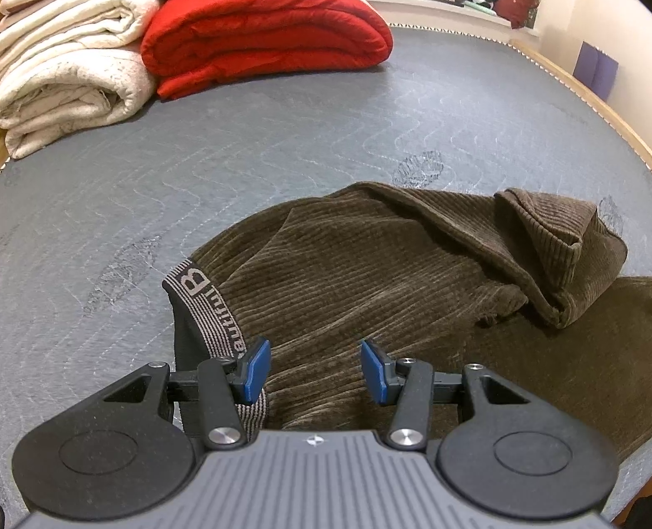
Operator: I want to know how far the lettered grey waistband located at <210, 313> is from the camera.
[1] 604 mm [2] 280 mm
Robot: [2] 280 mm
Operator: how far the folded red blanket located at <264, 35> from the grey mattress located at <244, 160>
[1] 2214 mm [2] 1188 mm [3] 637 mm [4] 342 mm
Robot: [4] 342 mm
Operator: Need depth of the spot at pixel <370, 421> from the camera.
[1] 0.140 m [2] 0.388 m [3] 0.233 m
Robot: [3] 0.233 m
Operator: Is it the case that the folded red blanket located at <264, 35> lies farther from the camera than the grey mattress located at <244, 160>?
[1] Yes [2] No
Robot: [1] Yes
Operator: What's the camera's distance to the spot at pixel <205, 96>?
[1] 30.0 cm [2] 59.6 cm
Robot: [2] 59.6 cm
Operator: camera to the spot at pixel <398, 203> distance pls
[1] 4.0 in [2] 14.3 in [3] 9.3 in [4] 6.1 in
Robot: [2] 14.3 in
